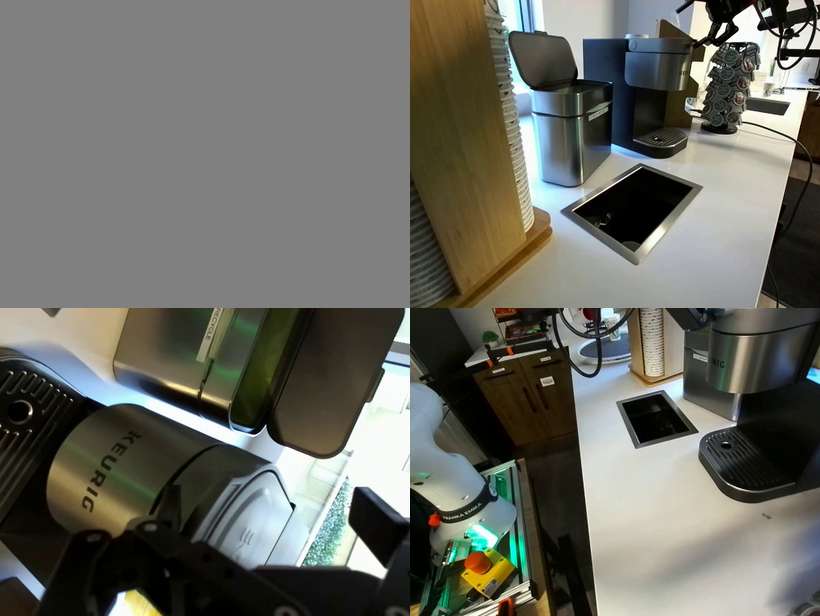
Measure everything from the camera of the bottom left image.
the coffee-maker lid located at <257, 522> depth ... 0.212 m
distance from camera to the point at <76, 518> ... 0.204 m
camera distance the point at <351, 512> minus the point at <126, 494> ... -0.024 m
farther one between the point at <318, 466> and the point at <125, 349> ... the point at <318, 466>
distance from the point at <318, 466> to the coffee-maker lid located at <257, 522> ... 1.668 m
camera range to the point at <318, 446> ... 0.430 m
